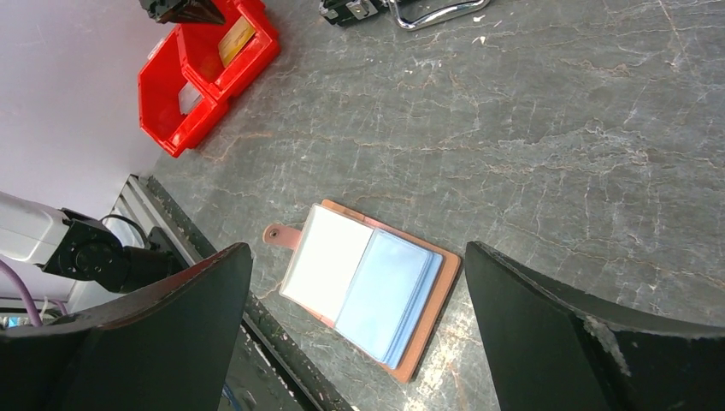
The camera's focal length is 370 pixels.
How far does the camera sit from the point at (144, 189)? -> approximately 67.5cm
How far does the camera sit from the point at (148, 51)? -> approximately 66.0cm
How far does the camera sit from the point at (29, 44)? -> approximately 56.1cm
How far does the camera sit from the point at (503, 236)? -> approximately 26.8cm
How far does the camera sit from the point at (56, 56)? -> approximately 58.5cm
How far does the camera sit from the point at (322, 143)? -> approximately 41.4cm
